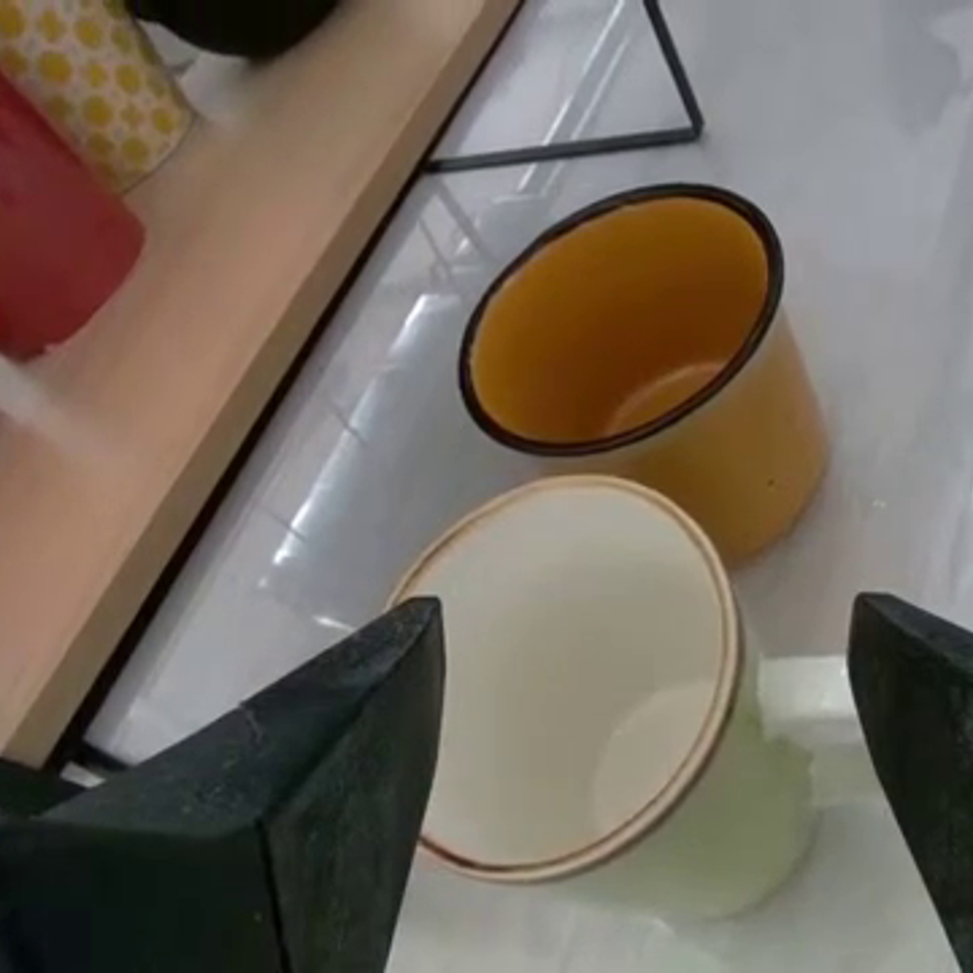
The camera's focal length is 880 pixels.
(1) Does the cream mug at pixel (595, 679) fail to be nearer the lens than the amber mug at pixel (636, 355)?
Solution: No
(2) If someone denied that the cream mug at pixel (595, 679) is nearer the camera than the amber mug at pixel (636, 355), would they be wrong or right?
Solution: Wrong
